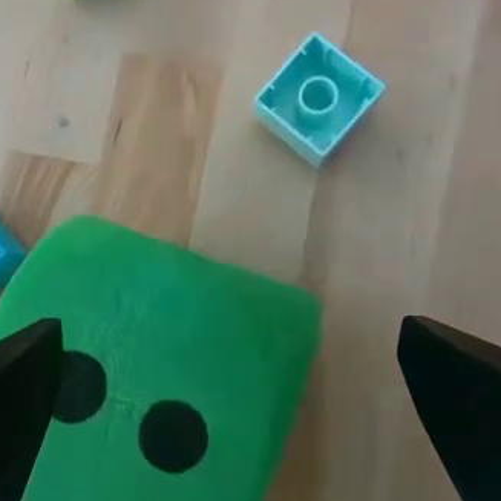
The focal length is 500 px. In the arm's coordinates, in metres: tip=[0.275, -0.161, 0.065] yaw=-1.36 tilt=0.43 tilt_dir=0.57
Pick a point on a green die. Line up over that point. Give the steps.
Green die: at (192, 336)
Going straight down, the gripper lands at: (234, 335)
Offset right in the image ≈ -0.010 m
Offset up in the image ≈ 0.000 m
Image right, in the arm's axes = (cos(yaw), sin(yaw)) = (cos(-1.36), sin(-1.36)) = (0.209, -0.978)
Image up, in the arm's axes = (-sin(yaw), cos(yaw)) = (0.978, 0.209)
Move = offset right * image right + offset up * image up = -0.010 * (0.209, -0.978) + 0.000 * (0.978, 0.209) = (-0.002, 0.010) m
Goal = tip + move = (0.275, -0.161) + (-0.002, 0.010) = (0.273, -0.151) m
Length of the move = sqrt((-0.002)^2 + 0.010^2) = 0.010 m
Already lined up (within 0.02 m)? 0.010 < 0.02, so yes
